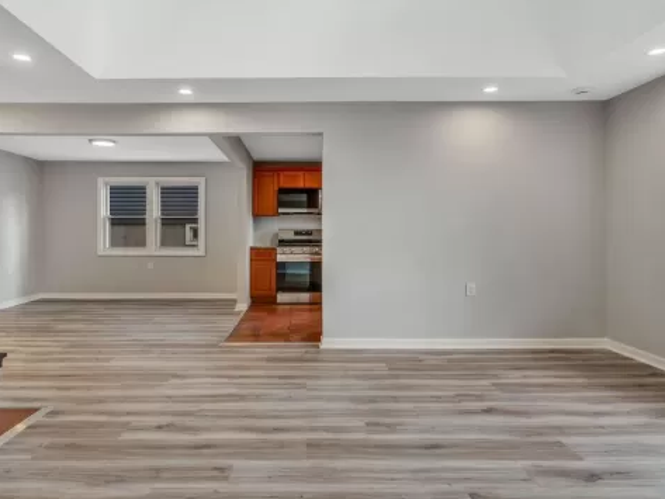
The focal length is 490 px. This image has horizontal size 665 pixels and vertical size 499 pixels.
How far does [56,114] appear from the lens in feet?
14.3

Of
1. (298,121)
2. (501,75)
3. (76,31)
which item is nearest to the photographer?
(76,31)

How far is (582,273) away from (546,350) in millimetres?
776

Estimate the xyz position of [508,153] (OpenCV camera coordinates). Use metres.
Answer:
(1.57, -0.87, 4.53)

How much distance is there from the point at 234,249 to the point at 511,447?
6.10 meters

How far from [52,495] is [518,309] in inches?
152

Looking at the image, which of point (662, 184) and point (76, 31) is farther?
point (662, 184)

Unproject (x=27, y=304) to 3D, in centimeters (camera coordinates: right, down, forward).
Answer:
(-457, 82, 707)

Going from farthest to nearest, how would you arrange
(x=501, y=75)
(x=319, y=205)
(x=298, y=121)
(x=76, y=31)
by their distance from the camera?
(x=319, y=205) > (x=298, y=121) > (x=501, y=75) > (x=76, y=31)

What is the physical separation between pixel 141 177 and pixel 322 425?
6.40 m

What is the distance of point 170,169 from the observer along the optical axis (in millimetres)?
7915

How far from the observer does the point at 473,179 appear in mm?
4528

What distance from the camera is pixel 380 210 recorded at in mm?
4485

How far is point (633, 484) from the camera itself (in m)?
2.19

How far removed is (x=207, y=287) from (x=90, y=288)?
191cm

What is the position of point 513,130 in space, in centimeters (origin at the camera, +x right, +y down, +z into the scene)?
(162, -108, 452)

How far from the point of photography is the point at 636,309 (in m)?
4.28

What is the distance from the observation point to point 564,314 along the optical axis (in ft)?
15.1

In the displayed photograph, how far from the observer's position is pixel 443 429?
2.72m

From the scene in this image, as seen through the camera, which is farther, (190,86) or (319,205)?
(319,205)

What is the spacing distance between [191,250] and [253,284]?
1.30 meters

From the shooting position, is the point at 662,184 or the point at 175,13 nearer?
the point at 175,13

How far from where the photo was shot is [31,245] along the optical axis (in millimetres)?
7470
